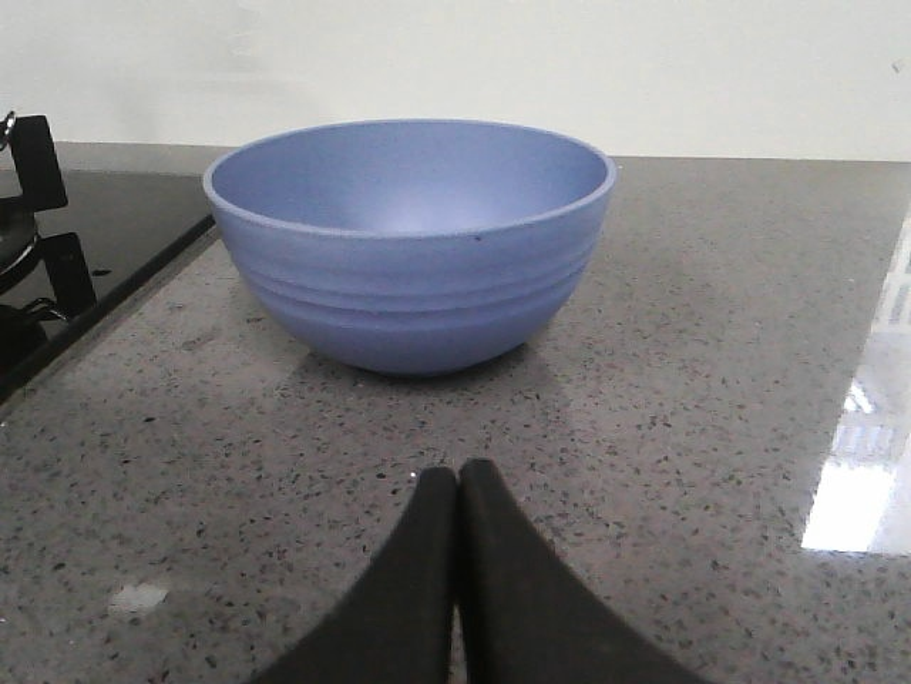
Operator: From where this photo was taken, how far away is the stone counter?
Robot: 24.0 cm
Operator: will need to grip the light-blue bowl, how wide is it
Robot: 12.1 cm
